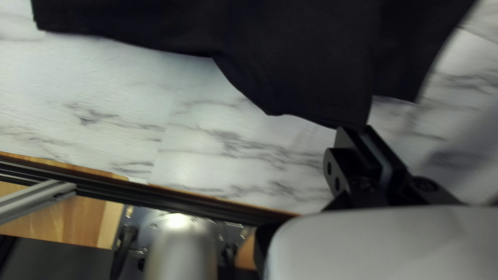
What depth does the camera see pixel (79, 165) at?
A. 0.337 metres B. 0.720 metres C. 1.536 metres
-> A
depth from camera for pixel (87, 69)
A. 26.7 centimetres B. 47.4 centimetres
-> A
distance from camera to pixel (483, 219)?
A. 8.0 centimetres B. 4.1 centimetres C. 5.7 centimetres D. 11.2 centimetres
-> A
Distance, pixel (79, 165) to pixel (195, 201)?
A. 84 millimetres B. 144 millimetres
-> B
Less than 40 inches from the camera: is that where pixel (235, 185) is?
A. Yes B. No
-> A
